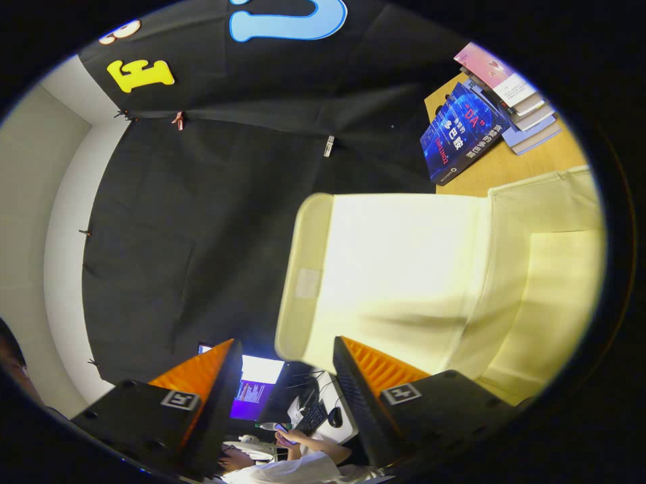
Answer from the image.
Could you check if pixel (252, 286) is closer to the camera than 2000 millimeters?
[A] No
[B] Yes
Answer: B
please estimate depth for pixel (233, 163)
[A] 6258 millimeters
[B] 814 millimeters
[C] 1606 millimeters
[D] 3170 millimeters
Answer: B
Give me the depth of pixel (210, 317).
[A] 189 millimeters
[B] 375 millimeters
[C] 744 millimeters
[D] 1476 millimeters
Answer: C
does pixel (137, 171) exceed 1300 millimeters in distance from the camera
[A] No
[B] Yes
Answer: A
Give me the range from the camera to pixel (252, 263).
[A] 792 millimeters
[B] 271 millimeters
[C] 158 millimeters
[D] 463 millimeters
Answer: A
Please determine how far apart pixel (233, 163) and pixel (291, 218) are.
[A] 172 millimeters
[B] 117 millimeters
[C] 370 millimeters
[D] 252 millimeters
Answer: C
